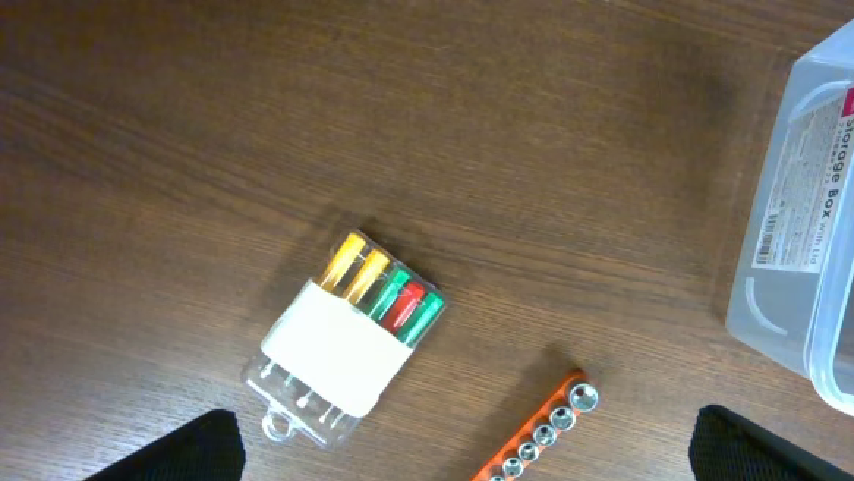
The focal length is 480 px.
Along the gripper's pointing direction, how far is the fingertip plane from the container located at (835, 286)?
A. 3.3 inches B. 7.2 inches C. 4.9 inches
A
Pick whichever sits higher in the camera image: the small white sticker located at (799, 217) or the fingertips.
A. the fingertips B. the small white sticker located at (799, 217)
B
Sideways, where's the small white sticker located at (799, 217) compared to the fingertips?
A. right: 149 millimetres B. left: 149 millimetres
A
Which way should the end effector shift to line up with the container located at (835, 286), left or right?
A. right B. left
A
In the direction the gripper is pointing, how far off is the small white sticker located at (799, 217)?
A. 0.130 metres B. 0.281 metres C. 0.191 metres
A
